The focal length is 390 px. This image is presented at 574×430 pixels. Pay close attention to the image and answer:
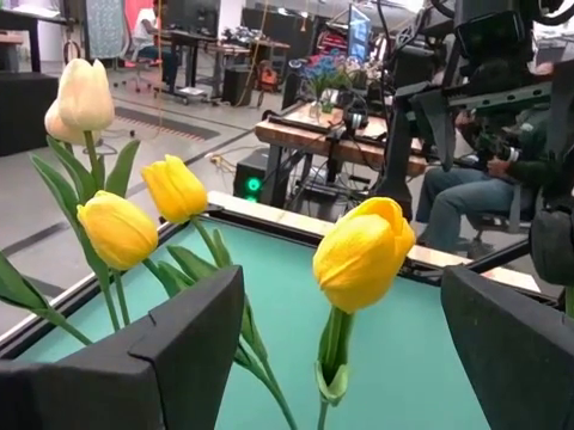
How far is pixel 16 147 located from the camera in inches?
126.54

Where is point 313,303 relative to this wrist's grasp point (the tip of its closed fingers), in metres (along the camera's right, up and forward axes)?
(0.026, -0.122, 0.507)

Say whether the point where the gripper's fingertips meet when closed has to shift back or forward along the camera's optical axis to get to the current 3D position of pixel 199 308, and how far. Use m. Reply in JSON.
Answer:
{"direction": "back", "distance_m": 0.032}

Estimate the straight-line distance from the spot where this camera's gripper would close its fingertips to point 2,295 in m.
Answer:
0.206

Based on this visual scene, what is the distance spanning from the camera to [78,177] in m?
0.276

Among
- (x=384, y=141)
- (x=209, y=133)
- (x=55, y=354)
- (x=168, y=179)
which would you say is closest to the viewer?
(x=168, y=179)

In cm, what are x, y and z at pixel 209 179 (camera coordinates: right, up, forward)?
(-65.3, 30.1, 337.2)

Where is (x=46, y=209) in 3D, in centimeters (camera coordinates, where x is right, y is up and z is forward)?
(-151.7, 3.4, 253.6)

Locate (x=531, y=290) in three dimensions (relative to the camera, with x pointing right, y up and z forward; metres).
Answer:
(0.480, -0.149, 0.724)

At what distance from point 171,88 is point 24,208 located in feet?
11.831

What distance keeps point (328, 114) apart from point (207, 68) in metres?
4.229

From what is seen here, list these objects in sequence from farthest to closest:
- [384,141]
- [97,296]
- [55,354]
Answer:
[384,141]
[97,296]
[55,354]

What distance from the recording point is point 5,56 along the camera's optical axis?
10.778 ft

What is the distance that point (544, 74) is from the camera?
11.53 inches

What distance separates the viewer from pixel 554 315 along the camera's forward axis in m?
0.071

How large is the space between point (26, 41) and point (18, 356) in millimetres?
3874

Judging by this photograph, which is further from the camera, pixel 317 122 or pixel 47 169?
pixel 317 122

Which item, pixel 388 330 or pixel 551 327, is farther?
pixel 388 330

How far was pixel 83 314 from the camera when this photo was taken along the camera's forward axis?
20.45 inches

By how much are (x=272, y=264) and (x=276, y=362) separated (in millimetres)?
225

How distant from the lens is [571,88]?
0.868ft

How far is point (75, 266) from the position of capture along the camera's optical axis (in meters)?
2.060

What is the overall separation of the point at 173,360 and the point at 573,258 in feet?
0.749

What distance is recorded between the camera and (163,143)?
13.153 feet

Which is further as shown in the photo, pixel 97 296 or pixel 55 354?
pixel 97 296

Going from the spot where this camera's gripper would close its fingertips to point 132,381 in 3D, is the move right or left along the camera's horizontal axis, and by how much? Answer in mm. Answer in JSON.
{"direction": "left", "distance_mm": 37}

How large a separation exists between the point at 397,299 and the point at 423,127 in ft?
1.261
